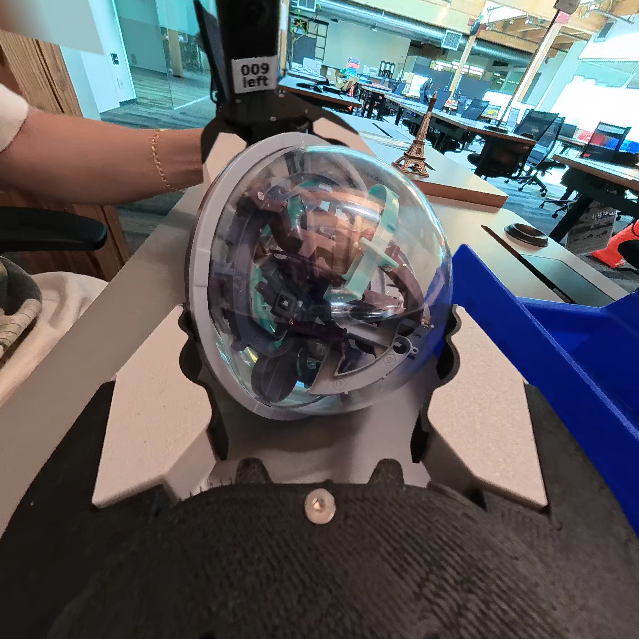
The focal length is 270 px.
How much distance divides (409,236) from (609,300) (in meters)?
0.525

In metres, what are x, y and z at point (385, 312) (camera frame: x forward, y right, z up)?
(0.116, 0.029, 0.003)

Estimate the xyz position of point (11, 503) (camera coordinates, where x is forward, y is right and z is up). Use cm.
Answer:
(13.4, -15.4, -9.2)

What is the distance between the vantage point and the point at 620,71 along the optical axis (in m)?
4.409

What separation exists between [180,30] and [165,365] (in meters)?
6.518

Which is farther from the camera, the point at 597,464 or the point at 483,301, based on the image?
the point at 483,301

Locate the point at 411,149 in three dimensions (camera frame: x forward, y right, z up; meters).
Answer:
(0.707, 0.242, 0.448)

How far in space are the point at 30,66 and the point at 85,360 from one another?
0.687 m

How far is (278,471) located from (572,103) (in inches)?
299.18

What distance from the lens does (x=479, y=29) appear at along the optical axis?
4.973 m

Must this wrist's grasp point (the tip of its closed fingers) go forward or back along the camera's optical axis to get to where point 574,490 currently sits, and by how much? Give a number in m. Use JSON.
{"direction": "back", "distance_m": 0.097}

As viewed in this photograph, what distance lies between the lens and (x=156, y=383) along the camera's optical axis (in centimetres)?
7.9

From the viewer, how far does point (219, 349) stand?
0.112 m

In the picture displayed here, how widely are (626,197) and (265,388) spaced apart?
246.5 cm

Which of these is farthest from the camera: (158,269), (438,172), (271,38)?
(438,172)

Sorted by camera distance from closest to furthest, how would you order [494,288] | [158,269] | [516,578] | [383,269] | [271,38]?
[516,578]
[383,269]
[494,288]
[271,38]
[158,269]

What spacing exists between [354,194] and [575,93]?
7.627 metres

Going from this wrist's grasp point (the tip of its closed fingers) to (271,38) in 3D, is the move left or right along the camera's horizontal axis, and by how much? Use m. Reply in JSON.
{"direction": "left", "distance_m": 0.037}

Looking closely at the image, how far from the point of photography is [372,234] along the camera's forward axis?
0.116m

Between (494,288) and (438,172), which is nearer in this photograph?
(494,288)

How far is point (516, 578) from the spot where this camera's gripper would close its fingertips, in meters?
0.127

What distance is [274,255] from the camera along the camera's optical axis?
0.376ft

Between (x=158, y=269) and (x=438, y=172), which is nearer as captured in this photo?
(x=158, y=269)

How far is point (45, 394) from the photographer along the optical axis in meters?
0.174

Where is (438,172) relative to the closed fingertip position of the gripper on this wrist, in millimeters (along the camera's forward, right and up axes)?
(632, 348, 415)

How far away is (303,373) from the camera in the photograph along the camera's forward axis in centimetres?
11.9

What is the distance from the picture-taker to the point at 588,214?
1974mm
